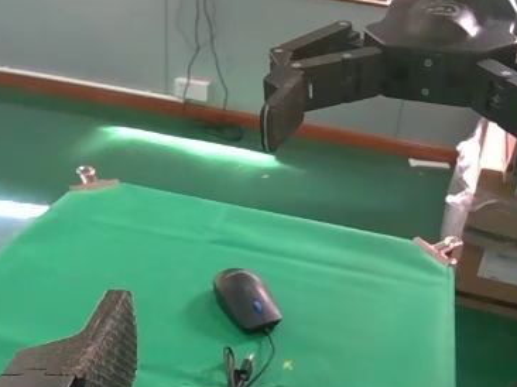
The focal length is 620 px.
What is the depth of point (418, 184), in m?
2.874
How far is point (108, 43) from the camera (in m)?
3.218
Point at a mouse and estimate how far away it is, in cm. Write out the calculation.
Location: (247, 298)
Edges: (225, 313), (268, 288)
Size in the image = sqrt((268 - 225)^2 + (313 - 288)^2) = 50 px
True size ≈ 5.9 cm
Depth = focal length * true size / size in the image = 620 * 5.9 / 50 = 73.2 cm
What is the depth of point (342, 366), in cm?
67.9
